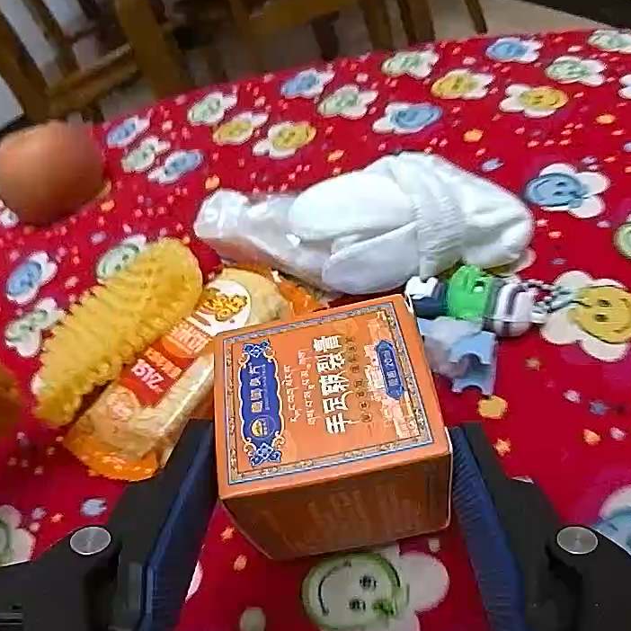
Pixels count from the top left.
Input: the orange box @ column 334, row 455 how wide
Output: 4.5 centimetres
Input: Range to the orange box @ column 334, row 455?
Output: 10.3 centimetres
